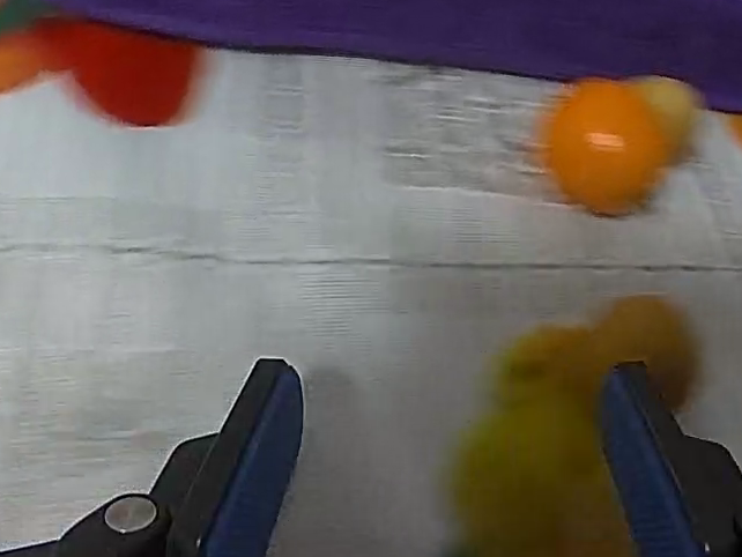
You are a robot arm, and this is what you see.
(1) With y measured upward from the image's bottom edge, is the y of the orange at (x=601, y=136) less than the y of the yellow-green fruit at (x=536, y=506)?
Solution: no
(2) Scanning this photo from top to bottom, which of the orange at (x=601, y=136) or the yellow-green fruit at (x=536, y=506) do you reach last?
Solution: the yellow-green fruit
